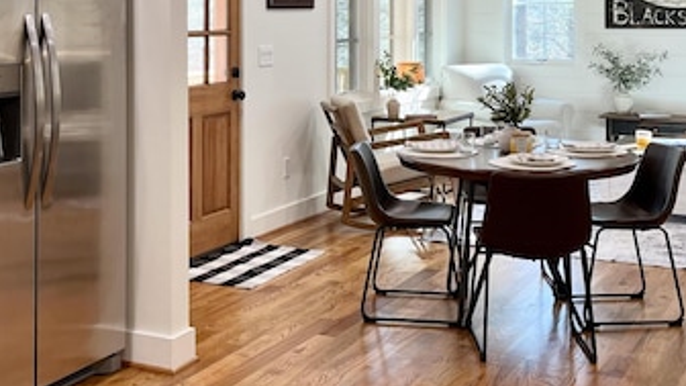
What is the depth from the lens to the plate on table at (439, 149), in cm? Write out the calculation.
Edges: (401, 149), (476, 149)
Real size parallel to the image plane: about 34.8 cm
Size in pixels = 476 - 401 = 75 px
Focal length: about 1080 px
Depth = focal length * real size / size in pixels = 1080 * 34.8 / 75 = 501.1 cm
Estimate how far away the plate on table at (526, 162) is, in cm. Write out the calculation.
Edges: (489, 163), (573, 164)
Real size parallel to the image plane: about 35.9 cm
Size in pixels = sqrt((573 - 489)^2 + (164 - 163)^2) = 84 px
Depth = focal length * real size / size in pixels = 1080 * 35.9 / 84 = 461.6 cm
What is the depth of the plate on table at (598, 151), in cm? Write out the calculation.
Edges: (562, 150), (627, 151)
Real size parallel to the image plane: about 29.7 cm
Size in pixels = sqrt((627 - 562)^2 + (151 - 150)^2) = 65 px
Depth = focal length * real size / size in pixels = 1080 * 29.7 / 65 = 493.5 cm
